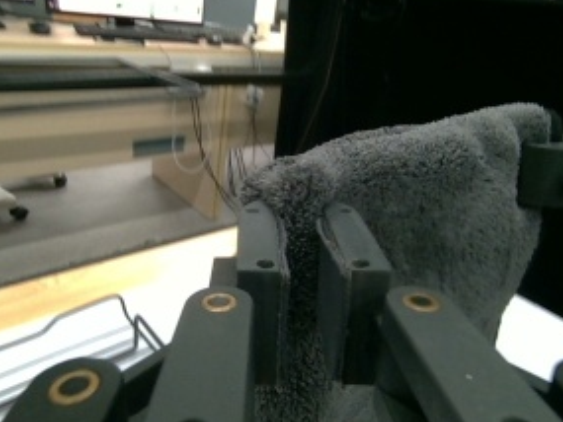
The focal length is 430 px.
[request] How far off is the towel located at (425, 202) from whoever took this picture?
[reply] 14.1 cm
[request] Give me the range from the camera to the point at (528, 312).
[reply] 55.6 cm
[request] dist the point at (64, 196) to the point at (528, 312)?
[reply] 189.0 cm
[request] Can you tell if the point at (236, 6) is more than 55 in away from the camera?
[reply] Yep
